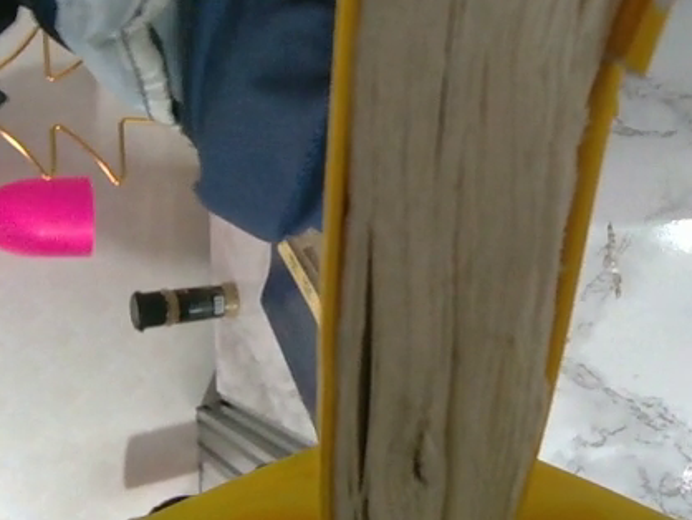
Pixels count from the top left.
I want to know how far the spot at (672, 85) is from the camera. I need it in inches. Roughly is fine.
It's about 10 inches away.

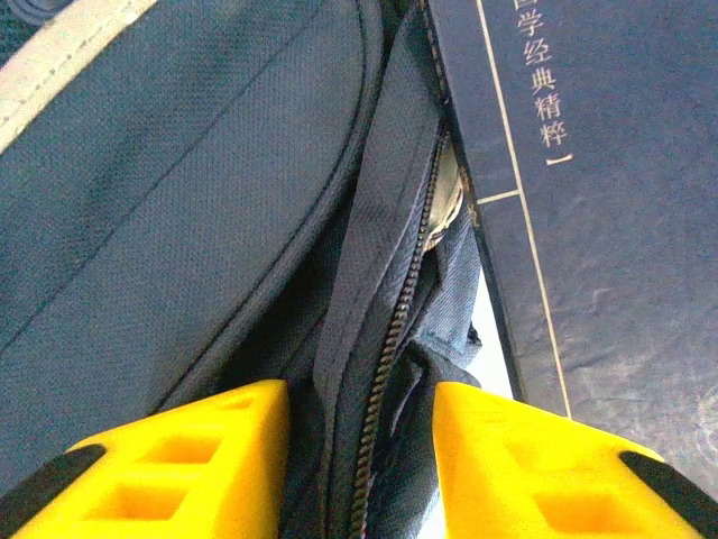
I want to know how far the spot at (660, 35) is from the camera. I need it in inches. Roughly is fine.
It's about 3 inches away.

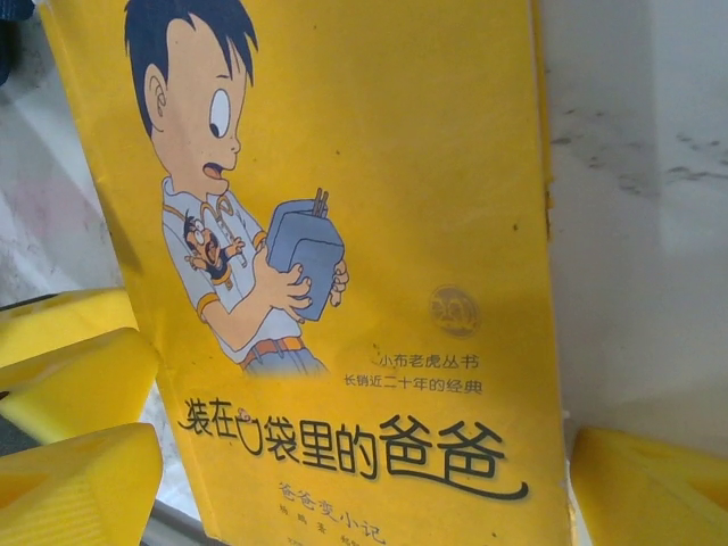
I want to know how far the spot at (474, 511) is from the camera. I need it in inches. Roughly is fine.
It's about 4 inches away.

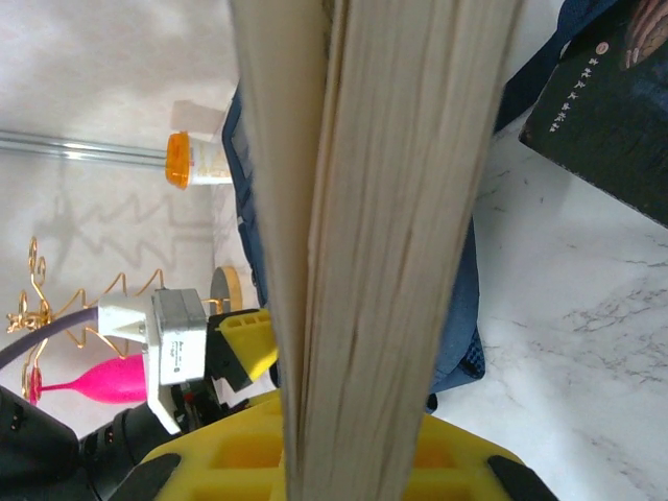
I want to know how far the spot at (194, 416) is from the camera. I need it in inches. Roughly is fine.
It's about 10 inches away.

